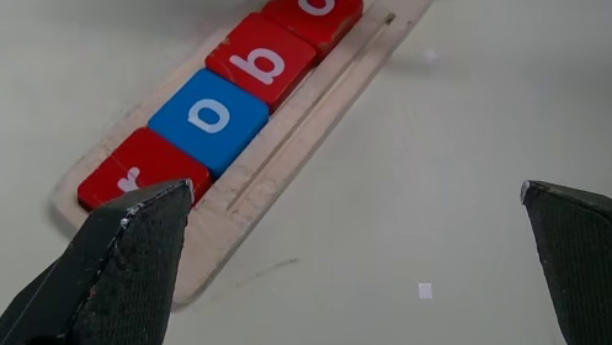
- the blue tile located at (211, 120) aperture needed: 31 millimetres.
